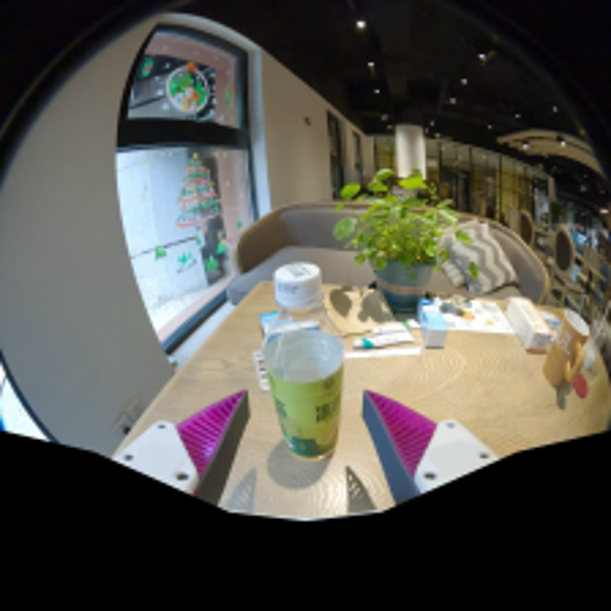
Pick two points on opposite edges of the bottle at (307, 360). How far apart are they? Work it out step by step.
Real span ~ 5.5 cm
Endpoints: (265, 360), (342, 360)
Apparent span = 342 - 265 = 77 px
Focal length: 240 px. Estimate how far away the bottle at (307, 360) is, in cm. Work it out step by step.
Depth = focal length * real span / apparent span = 240 * 5.5 / 77 = 17.1 cm
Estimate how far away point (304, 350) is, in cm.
15.7
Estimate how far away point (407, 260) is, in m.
0.434
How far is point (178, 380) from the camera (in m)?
0.354
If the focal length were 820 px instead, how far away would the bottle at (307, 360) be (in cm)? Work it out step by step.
Depth = focal length * real span / apparent span = 820 * 5.5 / 77 = 58.6 cm
